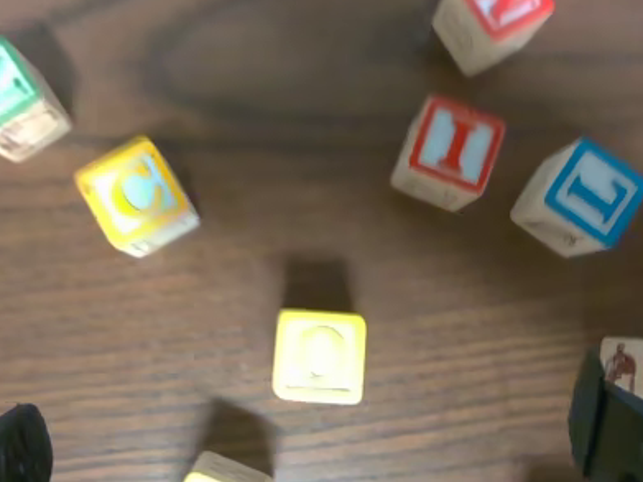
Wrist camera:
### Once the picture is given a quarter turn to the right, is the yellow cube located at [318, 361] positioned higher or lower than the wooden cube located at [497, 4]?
higher

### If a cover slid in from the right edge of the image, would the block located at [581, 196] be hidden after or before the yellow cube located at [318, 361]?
before

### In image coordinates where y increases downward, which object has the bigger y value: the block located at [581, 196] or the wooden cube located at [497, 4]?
the block

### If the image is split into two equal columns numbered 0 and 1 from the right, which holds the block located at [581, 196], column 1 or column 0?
column 0

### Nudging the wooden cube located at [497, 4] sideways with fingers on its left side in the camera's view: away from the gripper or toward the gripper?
away from the gripper

